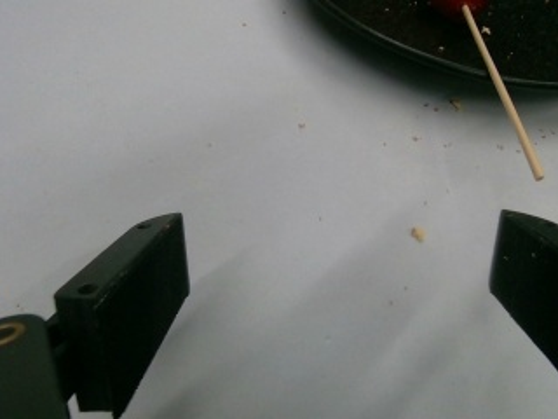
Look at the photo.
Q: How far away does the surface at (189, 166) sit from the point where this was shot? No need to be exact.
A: The camera is 14 centimeters from the surface at (189, 166).
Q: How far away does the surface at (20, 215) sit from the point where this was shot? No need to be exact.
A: The camera is 13 centimeters from the surface at (20, 215).
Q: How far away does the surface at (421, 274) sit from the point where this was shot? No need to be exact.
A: The camera is 12 centimeters from the surface at (421, 274).
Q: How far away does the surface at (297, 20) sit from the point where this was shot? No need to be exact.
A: The camera is 19 centimeters from the surface at (297, 20).
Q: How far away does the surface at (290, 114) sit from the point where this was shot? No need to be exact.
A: The camera is 16 centimeters from the surface at (290, 114).
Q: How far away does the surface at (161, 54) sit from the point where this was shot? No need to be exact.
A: The camera is 17 centimeters from the surface at (161, 54).
